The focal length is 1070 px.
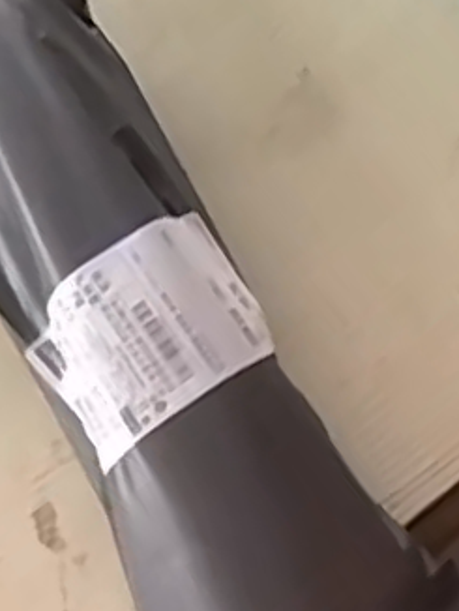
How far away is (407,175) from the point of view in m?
0.537

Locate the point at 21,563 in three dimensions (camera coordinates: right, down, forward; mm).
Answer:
(-92, 114, 501)

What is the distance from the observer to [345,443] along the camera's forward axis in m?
0.496

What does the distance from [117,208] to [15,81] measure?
0.258ft

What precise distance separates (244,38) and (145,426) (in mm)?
228

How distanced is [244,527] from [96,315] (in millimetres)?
107

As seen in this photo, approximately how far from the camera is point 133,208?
0.477 m

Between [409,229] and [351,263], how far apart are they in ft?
0.112

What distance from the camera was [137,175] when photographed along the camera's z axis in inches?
19.19

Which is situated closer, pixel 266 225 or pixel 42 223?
pixel 42 223

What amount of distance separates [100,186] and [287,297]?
109 millimetres

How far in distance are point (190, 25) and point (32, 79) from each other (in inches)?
4.46

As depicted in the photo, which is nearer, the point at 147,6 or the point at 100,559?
the point at 100,559

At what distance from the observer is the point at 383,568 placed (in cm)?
44.4

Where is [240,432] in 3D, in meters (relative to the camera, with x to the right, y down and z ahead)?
(0.005, 0.052, 0.451)

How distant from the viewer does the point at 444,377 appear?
502 mm

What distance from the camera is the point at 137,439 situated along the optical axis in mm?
449

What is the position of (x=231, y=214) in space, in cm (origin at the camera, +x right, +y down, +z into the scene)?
(0.1, -4.6, 54.1)

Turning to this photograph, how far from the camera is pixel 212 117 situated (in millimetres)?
555

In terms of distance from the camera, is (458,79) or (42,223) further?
(458,79)

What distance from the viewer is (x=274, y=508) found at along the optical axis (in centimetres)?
44.4
